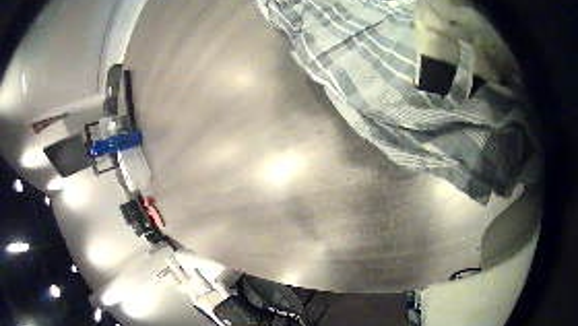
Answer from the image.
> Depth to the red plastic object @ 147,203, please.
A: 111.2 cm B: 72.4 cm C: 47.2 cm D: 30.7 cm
B
